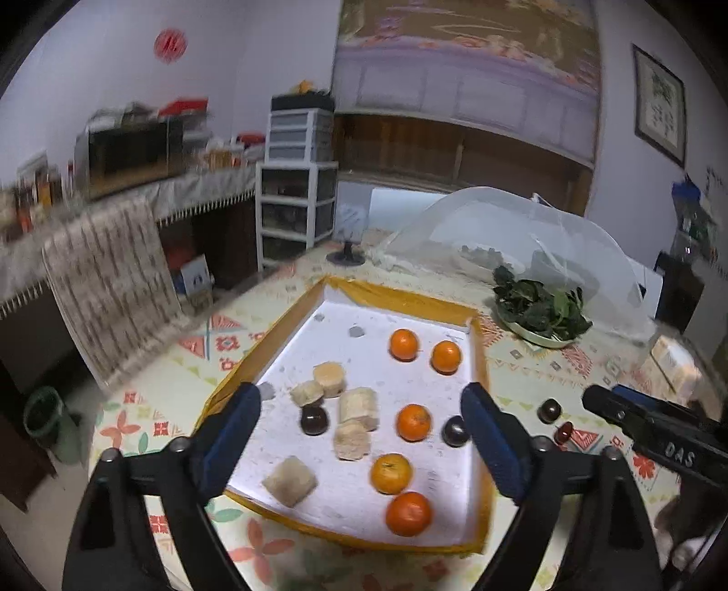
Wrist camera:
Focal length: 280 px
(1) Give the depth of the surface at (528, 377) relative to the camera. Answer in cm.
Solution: ~32.2 cm
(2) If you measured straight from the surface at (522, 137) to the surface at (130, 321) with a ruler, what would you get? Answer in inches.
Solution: ~72.8 in
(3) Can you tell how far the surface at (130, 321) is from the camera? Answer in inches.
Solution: ~24.8 in
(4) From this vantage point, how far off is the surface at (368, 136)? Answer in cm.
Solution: ~151.4 cm
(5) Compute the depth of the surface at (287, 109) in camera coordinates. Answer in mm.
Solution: ~1209 mm
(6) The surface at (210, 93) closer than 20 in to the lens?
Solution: no
